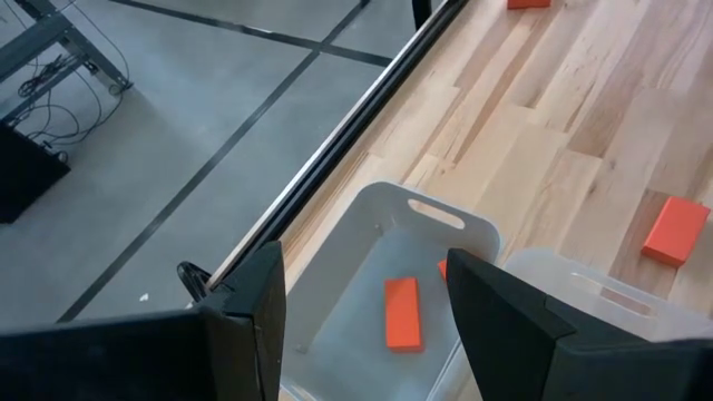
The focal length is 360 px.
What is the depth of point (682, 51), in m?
0.424
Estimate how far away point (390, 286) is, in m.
0.339
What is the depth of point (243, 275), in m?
0.080
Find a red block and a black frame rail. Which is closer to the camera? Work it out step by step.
Red block: at (680, 223), depth ≈ 31.0 cm
Black frame rail: at (275, 221), depth ≈ 43.9 cm
Depths: 31.0 < 43.9
Answer: red block
